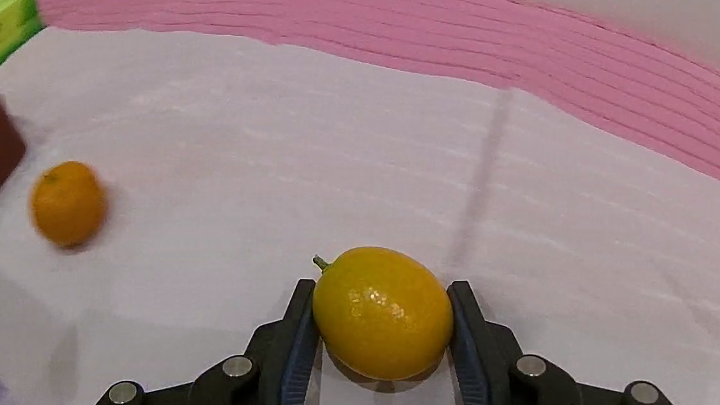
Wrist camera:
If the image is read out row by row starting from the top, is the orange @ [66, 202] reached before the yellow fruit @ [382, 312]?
Yes

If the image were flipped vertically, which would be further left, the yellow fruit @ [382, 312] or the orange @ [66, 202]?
The orange

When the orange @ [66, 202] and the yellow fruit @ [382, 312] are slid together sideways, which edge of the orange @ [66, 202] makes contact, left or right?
Right

